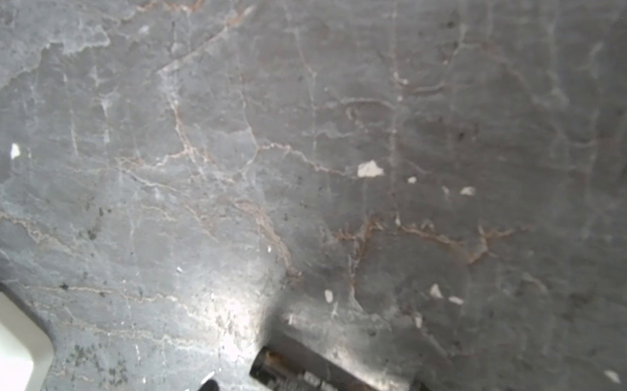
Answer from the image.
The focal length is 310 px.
Input: If you stretched a string from the spot at (14, 96) straight to the spot at (122, 160), how long would it be?
A: 5 cm
B: 1 cm
C: 3 cm
D: 2 cm
Output: A
Input: What's the depth of the spot at (14, 96) in this frame?
A: 52 cm
B: 25 cm
C: 12 cm
Output: C
Input: From the camera, how far is the spot at (221, 306)?
A: 5 cm
B: 22 cm
C: 11 cm
Output: C
Input: What's the length of the vector from the spot at (206, 123) to the spot at (221, 306)?
A: 6 cm
B: 16 cm
C: 10 cm
Output: A
Input: what is distance of the spot at (271, 138) to the camera
A: 6 cm
B: 10 cm
C: 4 cm
Output: B
Input: Which of these two is further from the camera: the spot at (386, 181), the spot at (122, 160)?
A: the spot at (122, 160)
B: the spot at (386, 181)
Output: A
Input: distance camera the spot at (236, 95)
A: 10 cm
B: 17 cm
Output: A
Input: Find the real distance, not the image one, between the spot at (271, 138) and the spot at (386, 181).
A: 2 cm
B: 4 cm
Output: B
